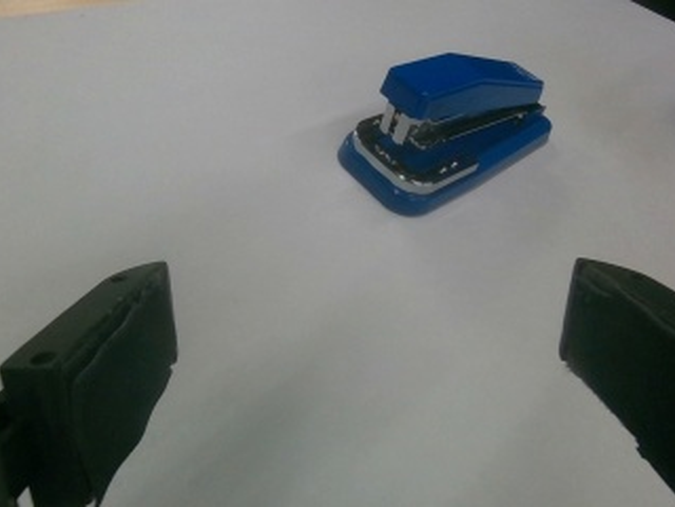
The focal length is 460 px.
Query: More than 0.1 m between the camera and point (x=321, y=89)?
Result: Yes.
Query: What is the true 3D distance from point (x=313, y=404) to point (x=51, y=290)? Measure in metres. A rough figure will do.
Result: 0.10
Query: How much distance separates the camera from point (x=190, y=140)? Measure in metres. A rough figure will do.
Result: 0.22
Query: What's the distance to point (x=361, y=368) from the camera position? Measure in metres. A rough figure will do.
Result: 0.16
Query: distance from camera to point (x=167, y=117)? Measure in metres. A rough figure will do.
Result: 0.23
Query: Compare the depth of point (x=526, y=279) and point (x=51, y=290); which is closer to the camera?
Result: point (x=51, y=290)
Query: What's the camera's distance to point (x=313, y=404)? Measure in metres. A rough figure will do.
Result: 0.15
